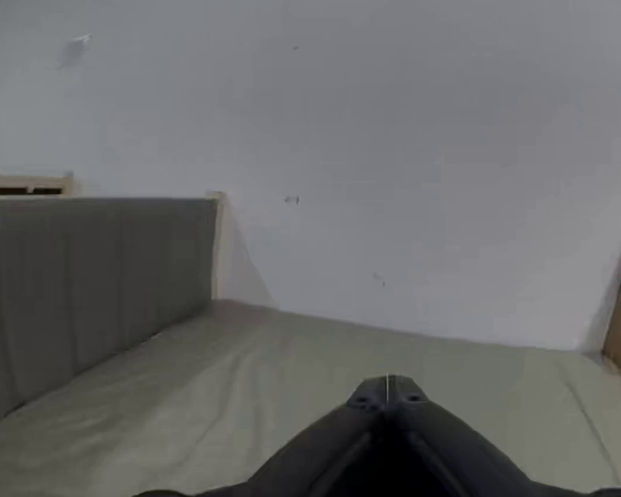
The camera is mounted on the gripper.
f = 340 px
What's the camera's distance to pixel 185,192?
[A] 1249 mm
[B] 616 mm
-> A
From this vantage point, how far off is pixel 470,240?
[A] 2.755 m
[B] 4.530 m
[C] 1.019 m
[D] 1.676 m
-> C
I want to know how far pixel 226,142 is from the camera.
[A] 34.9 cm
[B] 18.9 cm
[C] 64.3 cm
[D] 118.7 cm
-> D
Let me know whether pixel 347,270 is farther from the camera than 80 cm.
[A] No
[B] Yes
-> B
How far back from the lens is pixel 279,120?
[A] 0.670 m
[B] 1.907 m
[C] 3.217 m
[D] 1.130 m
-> D
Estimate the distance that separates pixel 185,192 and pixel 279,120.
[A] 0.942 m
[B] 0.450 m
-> B
